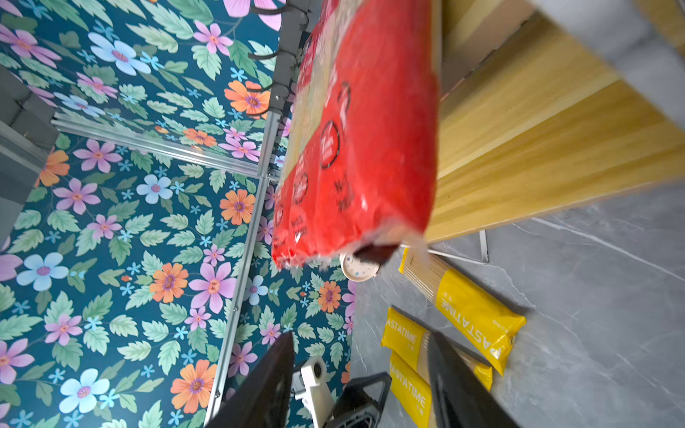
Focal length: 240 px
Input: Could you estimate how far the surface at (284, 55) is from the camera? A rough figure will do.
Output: ~16 inches
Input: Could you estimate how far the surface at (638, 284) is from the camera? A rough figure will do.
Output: ~10 inches
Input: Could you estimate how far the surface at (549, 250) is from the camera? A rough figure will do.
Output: ~13 inches
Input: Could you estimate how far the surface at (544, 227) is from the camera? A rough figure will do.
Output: ~14 inches
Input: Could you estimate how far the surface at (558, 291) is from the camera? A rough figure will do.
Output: ~13 inches
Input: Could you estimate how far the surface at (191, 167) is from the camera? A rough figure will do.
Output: ~32 inches
